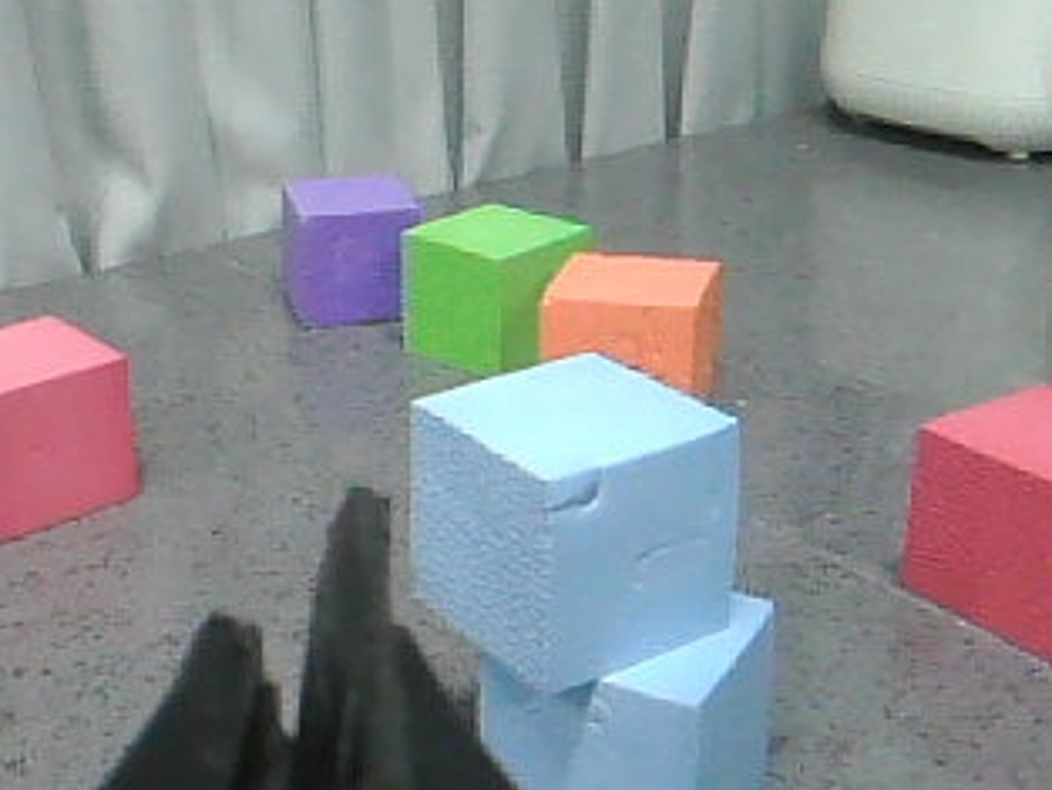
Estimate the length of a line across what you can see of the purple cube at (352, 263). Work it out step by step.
Physical span ≈ 7.2 cm
Endpoints: (352, 179), (352, 321)
Apparent span = 321 − 179 = 142 px
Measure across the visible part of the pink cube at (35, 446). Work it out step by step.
Physical span ≈ 7.8 cm
Endpoints: (4, 330), (56, 521)
Apparent span = √((56 − 4)² + (521 − 330)²) = 198 px
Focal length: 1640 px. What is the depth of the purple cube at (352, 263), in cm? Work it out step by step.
Distance from the camera = focal length × physical span ÷ apparent span = 1640 × 7.2 ÷ 142 = 83.2 cm
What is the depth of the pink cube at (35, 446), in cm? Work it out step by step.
Distance from the camera = focal length × physical span ÷ apparent span = 1640 × 7.8 ÷ 198 = 64.6 cm
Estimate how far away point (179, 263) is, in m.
0.92
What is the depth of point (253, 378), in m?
0.76
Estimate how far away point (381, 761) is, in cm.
9.6
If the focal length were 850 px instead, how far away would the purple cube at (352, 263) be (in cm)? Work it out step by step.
Distance from the camera = focal length × physical span ÷ apparent span = 850 × 7.2 ÷ 142 = 43.1 cm
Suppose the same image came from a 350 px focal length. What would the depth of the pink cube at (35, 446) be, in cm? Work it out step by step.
Distance from the camera = focal length × physical span ÷ apparent span = 350 × 7.8 ÷ 198 = 13.8 cm
